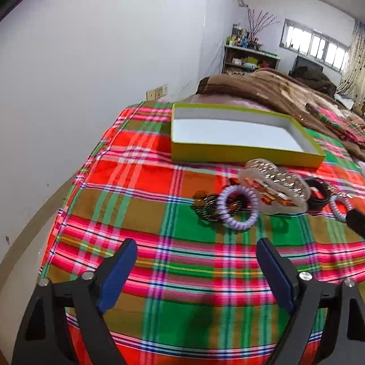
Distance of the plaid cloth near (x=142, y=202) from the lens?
Around 19 cm.
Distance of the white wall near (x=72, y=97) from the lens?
Around 63 cm.
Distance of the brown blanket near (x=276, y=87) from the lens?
Around 63 cm.
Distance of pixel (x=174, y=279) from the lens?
Around 14 cm.
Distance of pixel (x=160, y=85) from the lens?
Around 117 cm.
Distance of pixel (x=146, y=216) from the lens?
Around 18 cm.
